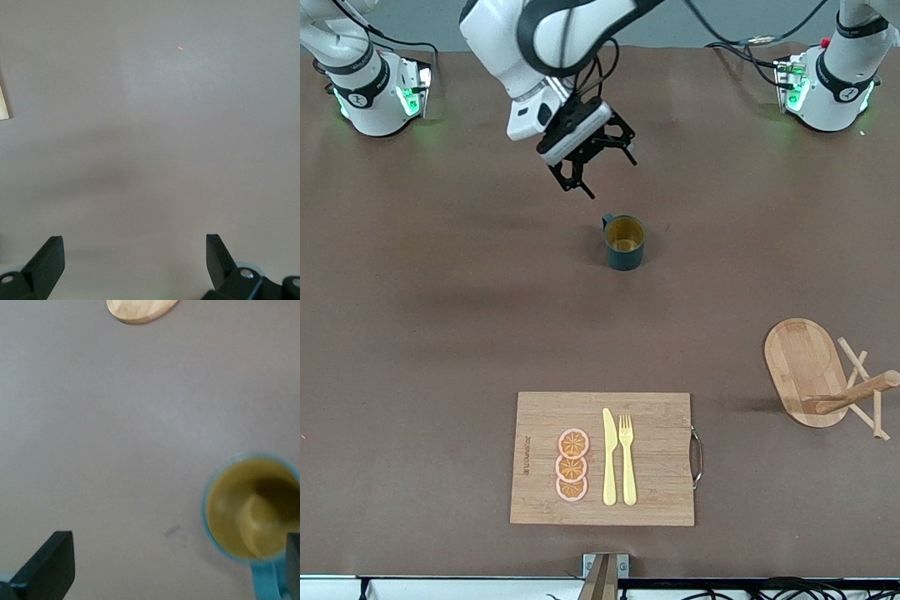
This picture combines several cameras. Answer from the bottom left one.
Question: Is the cup at pixel (x=258, y=511) to your left, gripper-wise?
Answer: nope

Question: How far ahead of your fingertips is the cup at pixel (x=258, y=511), counting only the way the gripper faces? Roughly is fine.
Answer: 197 millimetres

